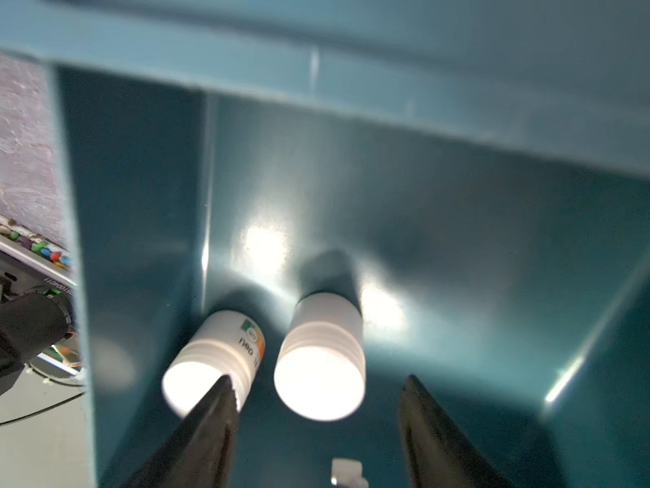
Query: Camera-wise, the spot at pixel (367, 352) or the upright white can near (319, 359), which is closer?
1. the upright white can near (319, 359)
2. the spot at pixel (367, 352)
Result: 1.
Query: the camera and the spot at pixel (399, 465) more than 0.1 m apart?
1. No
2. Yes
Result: 2.
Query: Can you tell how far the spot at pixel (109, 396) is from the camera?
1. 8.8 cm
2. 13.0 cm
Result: 1.
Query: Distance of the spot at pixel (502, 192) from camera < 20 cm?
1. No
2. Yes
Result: 2.
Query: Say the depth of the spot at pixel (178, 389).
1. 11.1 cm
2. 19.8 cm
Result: 1.
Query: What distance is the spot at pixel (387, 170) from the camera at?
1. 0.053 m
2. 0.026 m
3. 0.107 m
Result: 3.
